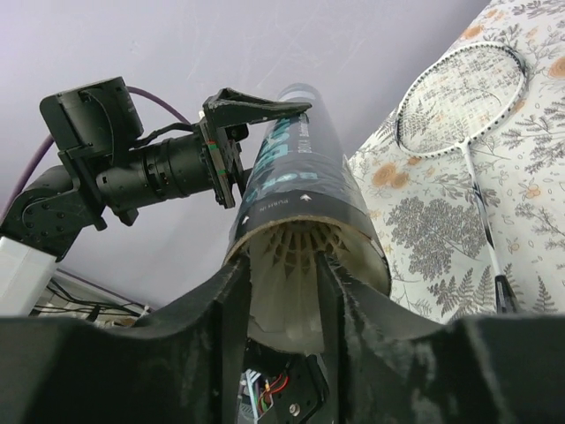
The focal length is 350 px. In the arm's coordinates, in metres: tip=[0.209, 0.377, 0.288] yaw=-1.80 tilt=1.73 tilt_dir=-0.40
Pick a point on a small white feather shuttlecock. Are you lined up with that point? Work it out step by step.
Small white feather shuttlecock: at (285, 322)
Where the gripper would land if it went straight down: (314, 283)
Offset right in the image ~ -0.015 m
Offset up in the image ~ -0.017 m
Image right, in the arm's axes = (cos(yaw), sin(yaw)) = (cos(-1.80), sin(-1.80)) = (-0.227, -0.974)
Image up, in the arm's axes = (-sin(yaw), cos(yaw)) = (0.974, -0.227)
Move = offset right * image right + offset up * image up = -0.015 * (-0.227, -0.974) + (-0.017) * (0.974, -0.227) = (-0.013, 0.018) m
Goal = tip + move = (0.209, 0.377) + (-0.013, 0.018) = (0.196, 0.395) m
Distance to move = sqrt((-0.013)**2 + 0.018**2) = 0.022 m
Lined up (within 0.02 m)? 0.022 >= 0.02, so no
